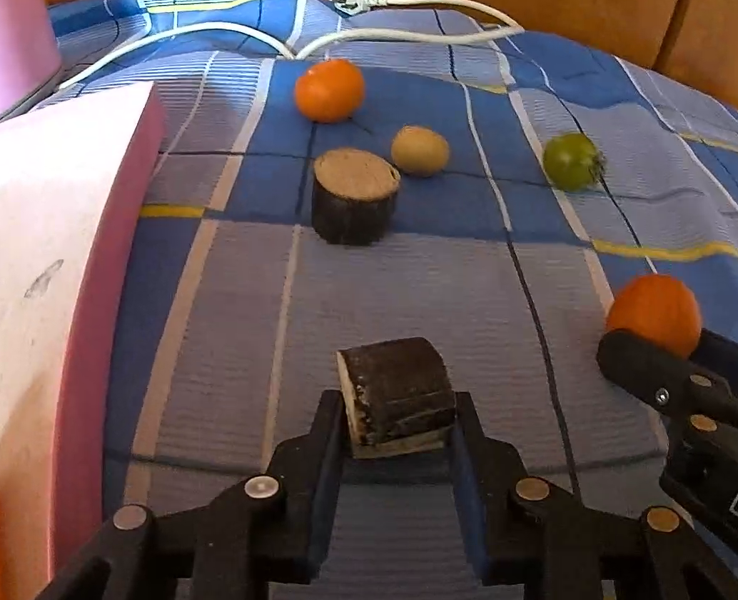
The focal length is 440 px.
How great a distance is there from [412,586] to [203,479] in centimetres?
6.5

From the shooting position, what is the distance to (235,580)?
0.186 ft

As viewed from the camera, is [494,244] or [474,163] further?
[474,163]

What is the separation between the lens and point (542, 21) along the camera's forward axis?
1.244 ft

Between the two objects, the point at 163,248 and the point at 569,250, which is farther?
the point at 569,250

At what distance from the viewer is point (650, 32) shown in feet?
1.213

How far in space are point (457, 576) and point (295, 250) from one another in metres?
0.130

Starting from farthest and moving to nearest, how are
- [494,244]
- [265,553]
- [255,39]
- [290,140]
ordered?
[255,39], [290,140], [494,244], [265,553]

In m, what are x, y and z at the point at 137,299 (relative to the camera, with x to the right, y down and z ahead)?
(-0.088, 0.000, 0.149)

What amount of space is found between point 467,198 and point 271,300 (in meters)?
0.108

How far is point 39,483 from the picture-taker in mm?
99

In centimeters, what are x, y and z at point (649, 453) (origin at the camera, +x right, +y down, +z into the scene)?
(9.8, 5.5, 12.4)

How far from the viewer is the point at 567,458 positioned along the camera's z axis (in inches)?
4.90

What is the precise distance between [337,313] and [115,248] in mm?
86

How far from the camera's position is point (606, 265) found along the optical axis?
185mm

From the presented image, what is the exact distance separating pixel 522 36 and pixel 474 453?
411 millimetres

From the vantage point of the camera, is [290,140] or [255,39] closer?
[290,140]

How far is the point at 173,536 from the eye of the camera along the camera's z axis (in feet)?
0.230

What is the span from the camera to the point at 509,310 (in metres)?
0.163

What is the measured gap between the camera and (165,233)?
17.1 cm

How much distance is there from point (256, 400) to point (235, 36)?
33.5 centimetres

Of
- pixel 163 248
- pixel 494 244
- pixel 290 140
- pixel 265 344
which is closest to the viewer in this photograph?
pixel 265 344

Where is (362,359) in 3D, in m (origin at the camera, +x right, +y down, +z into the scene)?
(-0.002, 0.015, 0.108)
